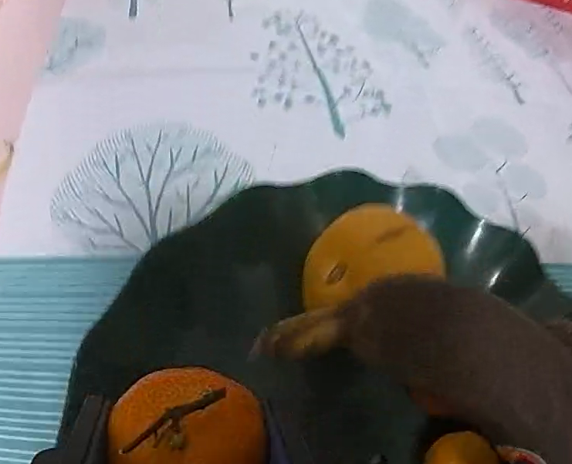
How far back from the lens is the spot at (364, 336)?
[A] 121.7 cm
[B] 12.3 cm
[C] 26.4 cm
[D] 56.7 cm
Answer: B
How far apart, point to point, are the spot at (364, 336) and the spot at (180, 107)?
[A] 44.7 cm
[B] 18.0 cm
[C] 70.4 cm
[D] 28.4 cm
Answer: B
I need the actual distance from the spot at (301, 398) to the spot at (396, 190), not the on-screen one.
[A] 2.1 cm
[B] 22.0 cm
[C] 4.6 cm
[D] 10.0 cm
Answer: D
